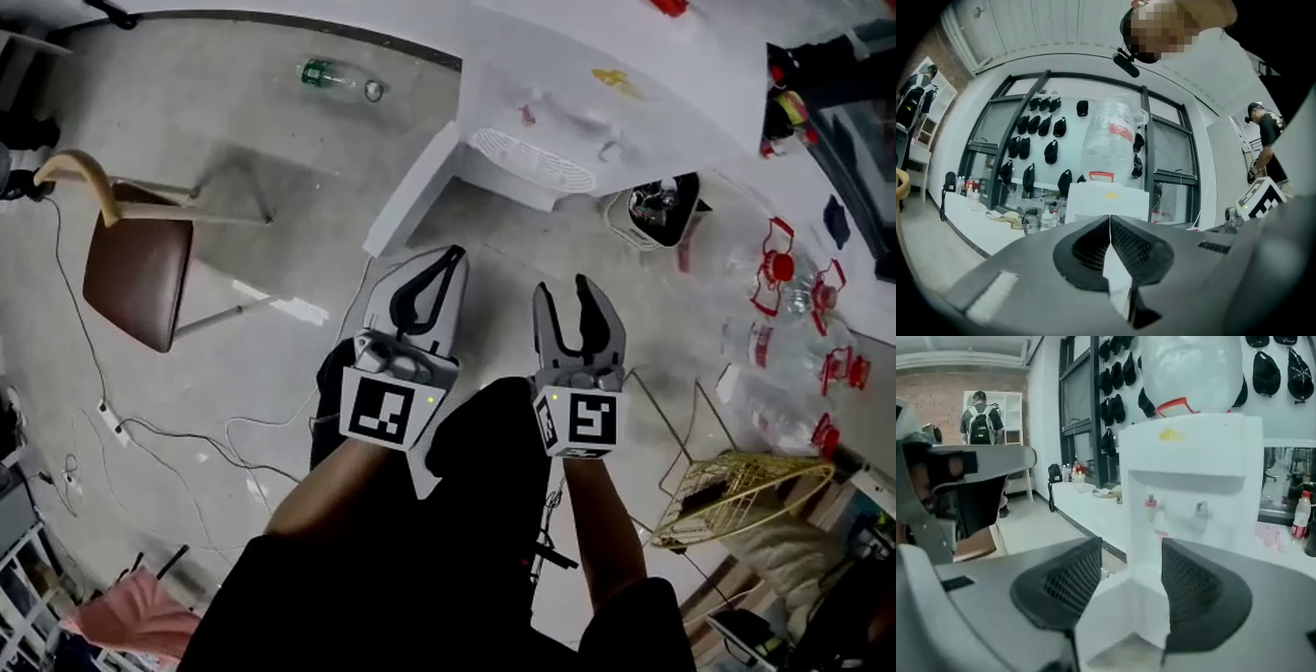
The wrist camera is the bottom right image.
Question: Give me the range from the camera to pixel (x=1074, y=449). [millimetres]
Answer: Pixel (x=1074, y=449) sits about 2061 millimetres away.

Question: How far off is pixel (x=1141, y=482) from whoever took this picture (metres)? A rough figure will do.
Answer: Looks like 0.36 metres.

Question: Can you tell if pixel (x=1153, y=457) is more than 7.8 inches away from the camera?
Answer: Yep

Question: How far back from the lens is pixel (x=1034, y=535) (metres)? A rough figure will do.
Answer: Around 1.57 metres.

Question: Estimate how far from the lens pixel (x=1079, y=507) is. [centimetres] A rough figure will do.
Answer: Roughly 146 centimetres.

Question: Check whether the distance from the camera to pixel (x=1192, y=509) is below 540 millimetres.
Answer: Yep

